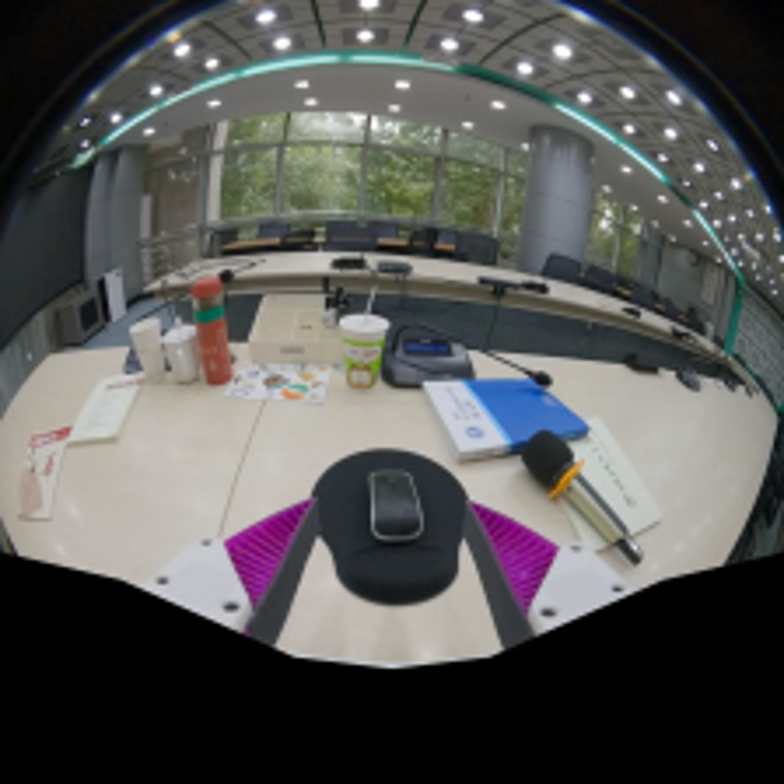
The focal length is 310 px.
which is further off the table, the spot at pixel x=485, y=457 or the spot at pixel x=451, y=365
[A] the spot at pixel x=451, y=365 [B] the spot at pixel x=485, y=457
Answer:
A
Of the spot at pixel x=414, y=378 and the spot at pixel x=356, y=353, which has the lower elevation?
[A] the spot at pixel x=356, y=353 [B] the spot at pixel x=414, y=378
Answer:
B
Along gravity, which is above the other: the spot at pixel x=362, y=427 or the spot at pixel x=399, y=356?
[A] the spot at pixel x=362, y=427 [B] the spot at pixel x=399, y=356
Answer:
B
